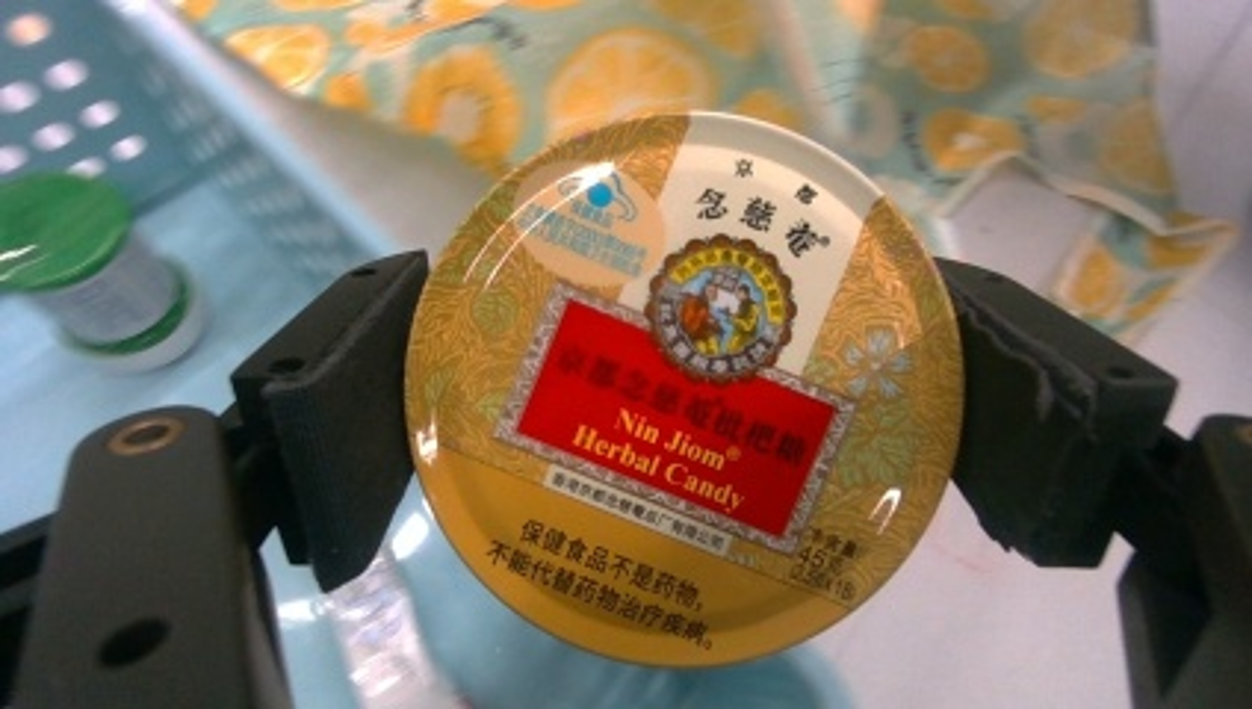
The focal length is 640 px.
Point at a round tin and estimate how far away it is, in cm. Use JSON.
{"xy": [683, 388], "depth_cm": 7.4}
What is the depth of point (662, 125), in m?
0.072
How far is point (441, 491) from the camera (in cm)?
7.5
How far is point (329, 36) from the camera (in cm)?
27.9
